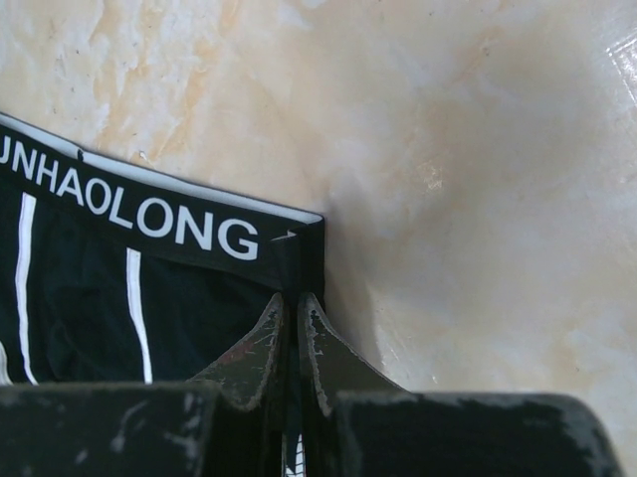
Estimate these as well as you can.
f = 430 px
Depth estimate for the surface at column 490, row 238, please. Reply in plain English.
The z-distance from the camera to the surface at column 490, row 238 is 13.5 centimetres.

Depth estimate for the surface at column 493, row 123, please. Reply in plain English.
The z-distance from the camera to the surface at column 493, row 123 is 12.6 centimetres.

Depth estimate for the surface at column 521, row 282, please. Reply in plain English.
The z-distance from the camera to the surface at column 521, row 282 is 13.4 centimetres.

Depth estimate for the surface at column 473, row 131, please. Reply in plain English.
The z-distance from the camera to the surface at column 473, row 131 is 12.9 centimetres.

